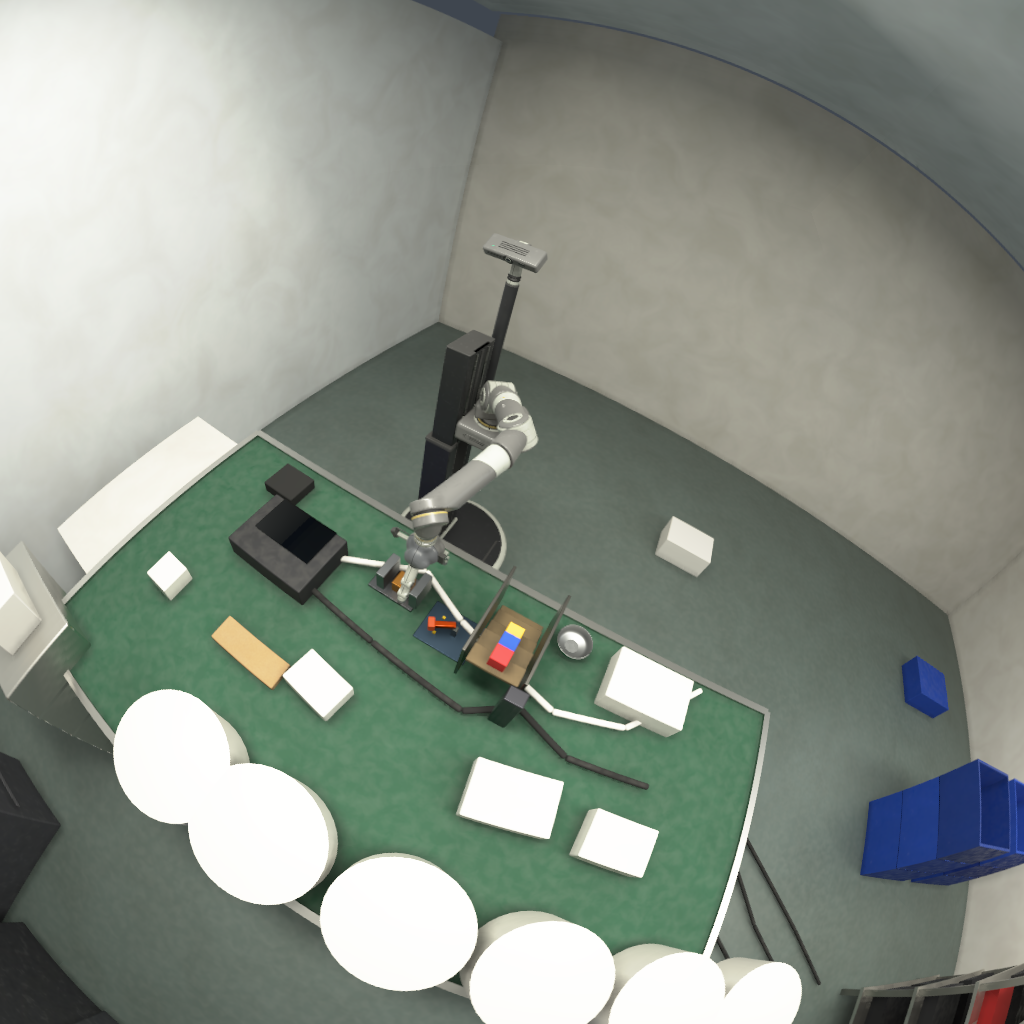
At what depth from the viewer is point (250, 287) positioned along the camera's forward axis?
2.044m

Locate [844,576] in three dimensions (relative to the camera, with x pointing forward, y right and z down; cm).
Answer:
(334.0, 314.3, 61.0)

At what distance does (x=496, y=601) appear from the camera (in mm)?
1281

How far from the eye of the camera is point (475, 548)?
2270 mm

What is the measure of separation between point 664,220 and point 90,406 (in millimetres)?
4017

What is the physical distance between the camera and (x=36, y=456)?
119.2cm

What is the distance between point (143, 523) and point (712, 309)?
4.018 meters

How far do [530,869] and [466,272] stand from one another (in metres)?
4.493

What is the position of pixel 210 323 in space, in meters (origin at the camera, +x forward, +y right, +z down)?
(1.919, -1.684, -1.053)

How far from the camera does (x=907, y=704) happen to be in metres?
2.494

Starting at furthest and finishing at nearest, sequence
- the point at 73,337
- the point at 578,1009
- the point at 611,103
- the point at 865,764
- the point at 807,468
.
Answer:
1. the point at 807,468
2. the point at 611,103
3. the point at 865,764
4. the point at 73,337
5. the point at 578,1009

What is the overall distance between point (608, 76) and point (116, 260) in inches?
139.75

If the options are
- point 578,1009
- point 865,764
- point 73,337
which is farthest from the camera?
point 865,764

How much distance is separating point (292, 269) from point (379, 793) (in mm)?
2808

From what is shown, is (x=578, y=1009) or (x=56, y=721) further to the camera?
(x=56, y=721)

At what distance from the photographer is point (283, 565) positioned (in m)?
1.316

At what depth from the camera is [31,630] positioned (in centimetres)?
77.0

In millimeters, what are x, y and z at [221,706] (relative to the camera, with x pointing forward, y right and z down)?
(1040, -871, 583)

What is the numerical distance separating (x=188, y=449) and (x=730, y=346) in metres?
3.901

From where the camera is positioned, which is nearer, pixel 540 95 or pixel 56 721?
pixel 56 721

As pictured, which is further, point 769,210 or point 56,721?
point 769,210

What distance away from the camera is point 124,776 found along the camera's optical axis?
65.9 centimetres

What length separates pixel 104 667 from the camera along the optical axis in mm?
952
